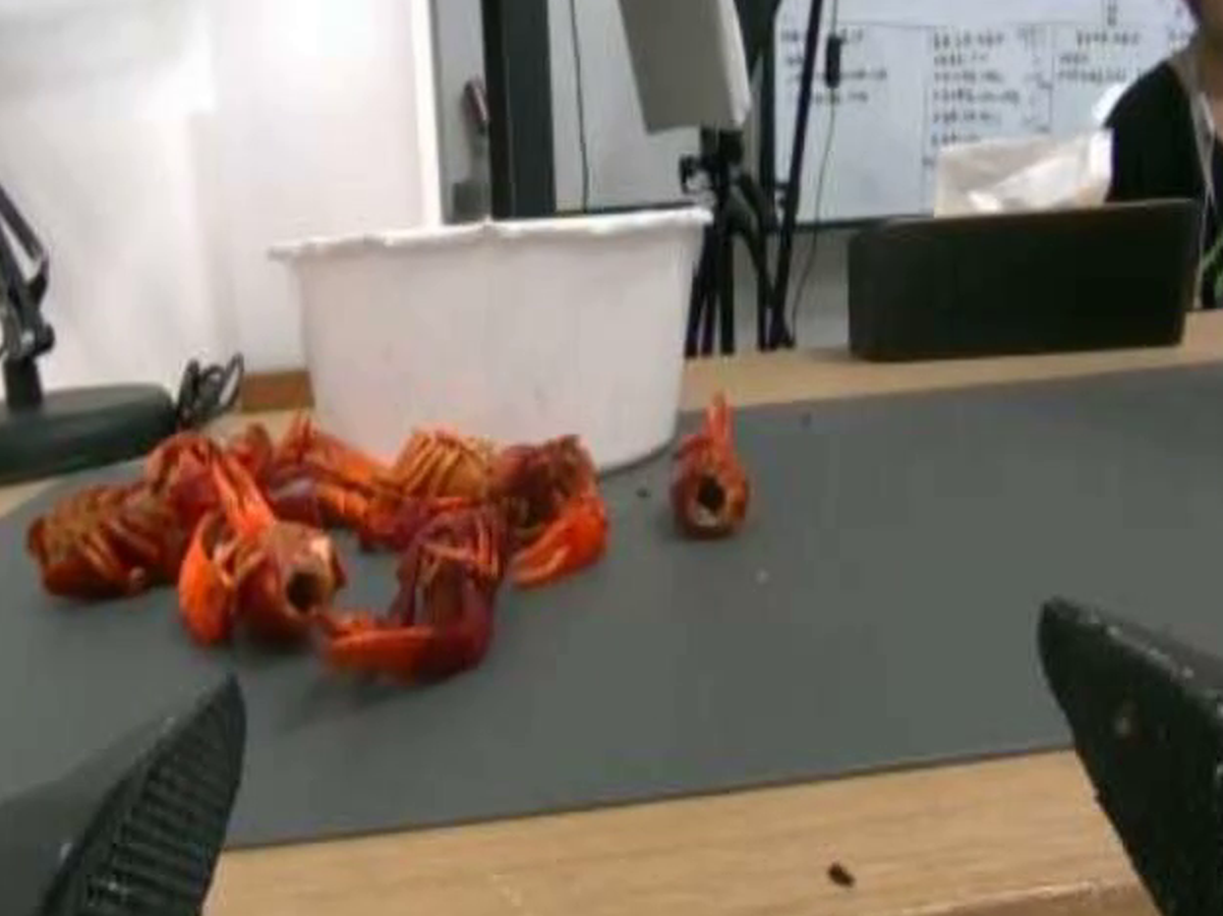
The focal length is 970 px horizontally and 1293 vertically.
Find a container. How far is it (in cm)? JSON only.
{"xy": [508, 333], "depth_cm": 41.6}
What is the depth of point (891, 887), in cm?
18.0
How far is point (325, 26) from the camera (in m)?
0.692
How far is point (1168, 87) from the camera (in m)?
1.828
